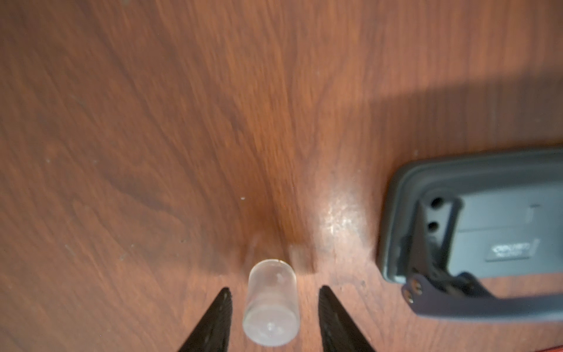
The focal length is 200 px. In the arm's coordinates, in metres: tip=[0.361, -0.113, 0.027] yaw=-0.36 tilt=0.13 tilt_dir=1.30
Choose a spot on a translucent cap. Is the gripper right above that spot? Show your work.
Translucent cap: at (271, 304)
Spot straight below the gripper: (277, 293)
Offset right in the image ~ -0.002 m
Offset up in the image ~ 0.006 m, ignoring height (the point only appears below the landing spot because of the viewpoint)
Image right, in the arm's axes = (cos(yaw), sin(yaw)) = (cos(-0.36), sin(-0.36)) = (0.936, -0.352)
Image up, in the arm's axes = (-sin(yaw), cos(yaw)) = (0.352, 0.936)
Move = offset right * image right + offset up * image up = -0.002 * (0.936, -0.352) + 0.006 * (0.352, 0.936) = (0.000, 0.006) m
Target = tip + move = (0.361, -0.113) + (0.000, 0.006) = (0.361, -0.107) m
Distance to move = sqrt(0.000**2 + 0.006**2) = 0.006 m
Lined up (within 0.02 m)? 0.006 < 0.02, so yes
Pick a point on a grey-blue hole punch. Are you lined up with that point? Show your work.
Grey-blue hole punch: at (488, 237)
Spot straight below the gripper: (277, 293)
Offset right in the image ~ 0.097 m
Offset up in the image ~ 0.026 m
Image right, in the arm's axes = (cos(yaw), sin(yaw)) = (cos(-0.36), sin(-0.36)) = (0.936, -0.352)
Image up, in the arm's axes = (-sin(yaw), cos(yaw)) = (0.352, 0.936)
Move = offset right * image right + offset up * image up = 0.097 * (0.936, -0.352) + 0.026 * (0.352, 0.936) = (0.100, -0.010) m
Target = tip + move = (0.361, -0.113) + (0.100, -0.010) = (0.461, -0.123) m
Distance to move = sqrt(0.100**2 + (-0.010)**2) = 0.100 m
Lined up (within 0.02 m)? 0.100 >= 0.02, so no
